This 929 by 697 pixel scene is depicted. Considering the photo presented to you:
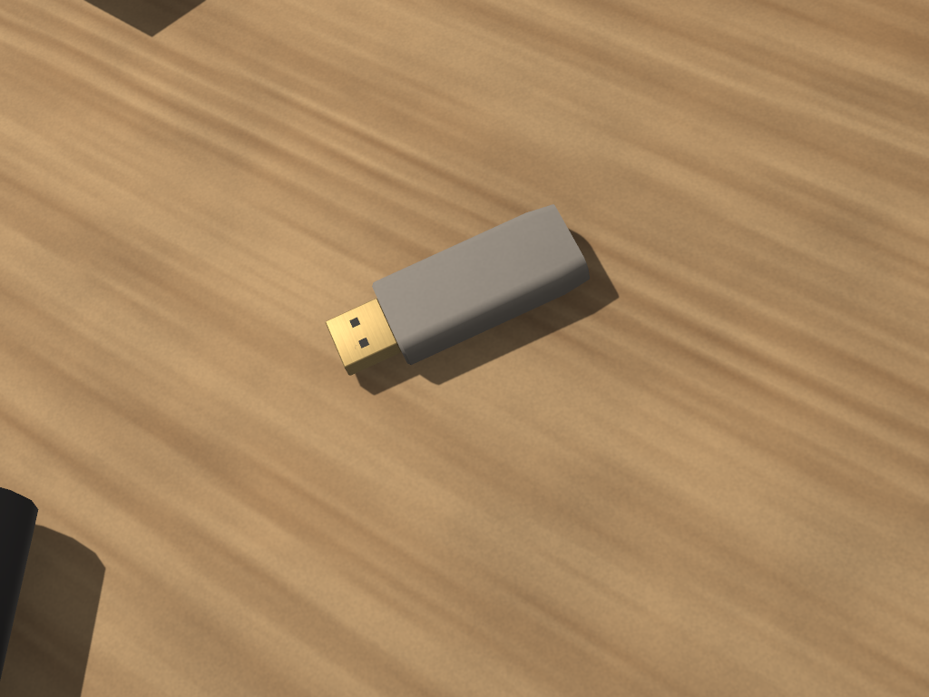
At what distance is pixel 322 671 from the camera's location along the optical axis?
0.773 feet

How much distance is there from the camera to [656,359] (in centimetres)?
25.2

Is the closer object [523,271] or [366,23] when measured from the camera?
[523,271]

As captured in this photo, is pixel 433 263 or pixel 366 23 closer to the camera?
pixel 433 263

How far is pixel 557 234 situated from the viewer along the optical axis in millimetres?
258

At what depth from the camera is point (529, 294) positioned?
25.4cm

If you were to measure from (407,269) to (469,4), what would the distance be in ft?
0.257

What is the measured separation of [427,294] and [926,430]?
101mm

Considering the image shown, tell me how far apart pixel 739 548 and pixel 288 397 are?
0.317 ft

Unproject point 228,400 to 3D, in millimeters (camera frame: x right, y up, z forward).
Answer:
(-50, -11, 264)

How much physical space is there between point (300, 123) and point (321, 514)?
0.315 feet

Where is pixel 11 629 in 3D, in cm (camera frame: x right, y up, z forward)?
(-8.7, -5.4, 24.1)

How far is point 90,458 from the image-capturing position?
263 mm

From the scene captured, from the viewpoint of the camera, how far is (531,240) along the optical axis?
258mm

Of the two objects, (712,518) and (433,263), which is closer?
(712,518)

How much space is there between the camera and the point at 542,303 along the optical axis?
25.8 cm

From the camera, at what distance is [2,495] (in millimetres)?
240

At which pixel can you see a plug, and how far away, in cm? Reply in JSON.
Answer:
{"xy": [462, 291], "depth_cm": 25.5}
